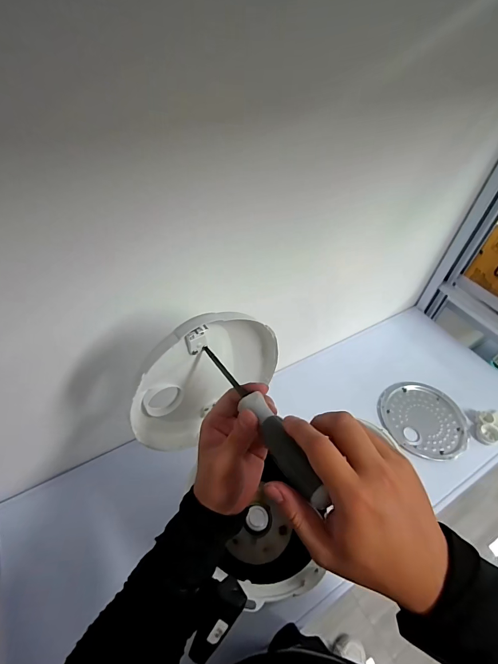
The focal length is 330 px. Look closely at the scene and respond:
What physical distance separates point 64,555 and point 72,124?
714 mm

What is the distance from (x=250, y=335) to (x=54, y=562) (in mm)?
492

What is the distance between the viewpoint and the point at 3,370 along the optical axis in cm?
53.3

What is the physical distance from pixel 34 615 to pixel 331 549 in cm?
53.3

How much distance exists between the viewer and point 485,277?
1.00 meters

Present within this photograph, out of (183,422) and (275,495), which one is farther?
(183,422)

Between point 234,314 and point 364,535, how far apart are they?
24.7 cm

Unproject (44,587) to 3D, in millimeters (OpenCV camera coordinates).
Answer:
(-319, 397, 515)

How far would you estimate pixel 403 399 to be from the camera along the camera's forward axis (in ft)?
2.56

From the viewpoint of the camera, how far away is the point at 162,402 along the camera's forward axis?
1.368 ft

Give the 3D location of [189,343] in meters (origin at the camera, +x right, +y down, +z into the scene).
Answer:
(-0.067, 0.013, 0.377)

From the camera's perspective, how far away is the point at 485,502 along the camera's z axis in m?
1.71

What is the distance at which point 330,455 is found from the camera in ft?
0.78

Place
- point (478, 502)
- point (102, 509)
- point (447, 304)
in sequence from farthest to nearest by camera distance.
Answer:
point (478, 502) > point (447, 304) > point (102, 509)

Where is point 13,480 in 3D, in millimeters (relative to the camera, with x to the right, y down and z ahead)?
(-403, 254, 567)

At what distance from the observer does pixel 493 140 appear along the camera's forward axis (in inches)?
25.61

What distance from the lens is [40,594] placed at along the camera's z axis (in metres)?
0.51

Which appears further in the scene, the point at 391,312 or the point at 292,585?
the point at 391,312

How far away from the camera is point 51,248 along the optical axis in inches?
22.51

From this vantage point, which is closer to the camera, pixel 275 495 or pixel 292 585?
pixel 275 495

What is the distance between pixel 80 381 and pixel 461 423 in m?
0.79

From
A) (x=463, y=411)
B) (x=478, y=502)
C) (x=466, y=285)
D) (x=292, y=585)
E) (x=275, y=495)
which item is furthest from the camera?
(x=478, y=502)

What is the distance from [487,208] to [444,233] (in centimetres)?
9.8
